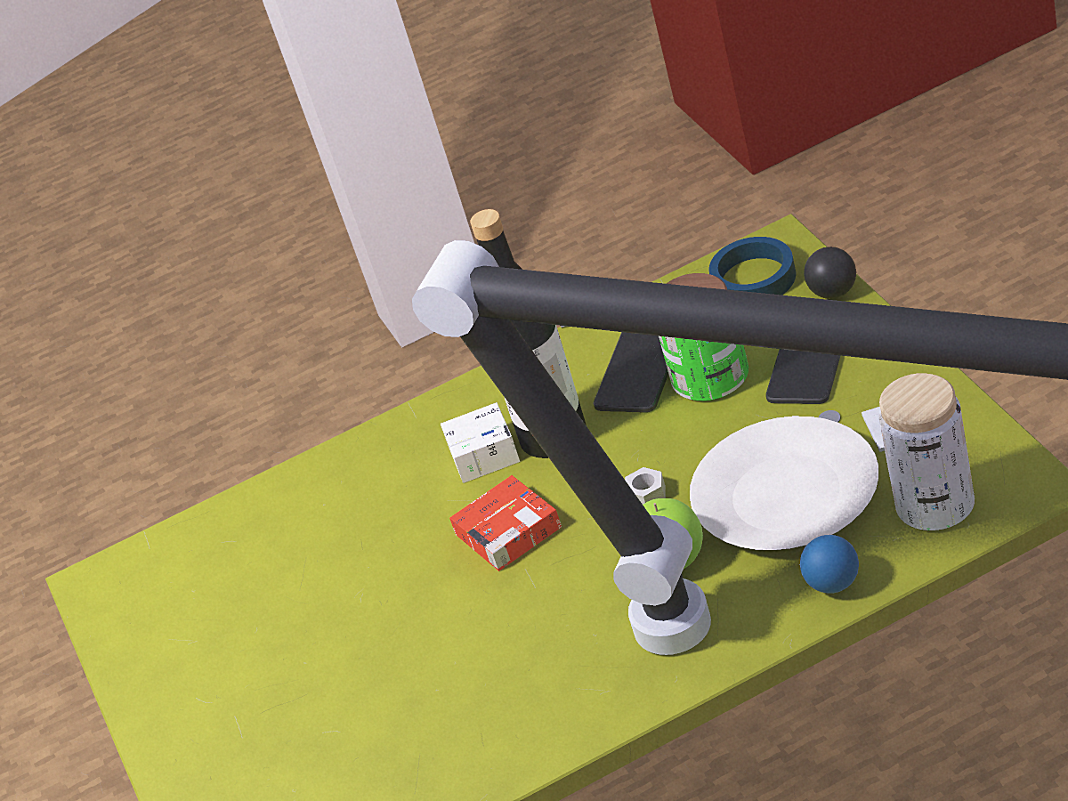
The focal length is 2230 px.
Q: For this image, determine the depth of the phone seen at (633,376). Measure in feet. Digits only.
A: 8.1
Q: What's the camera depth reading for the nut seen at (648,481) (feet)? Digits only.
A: 7.7
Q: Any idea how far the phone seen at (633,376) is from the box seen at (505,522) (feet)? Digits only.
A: 0.9
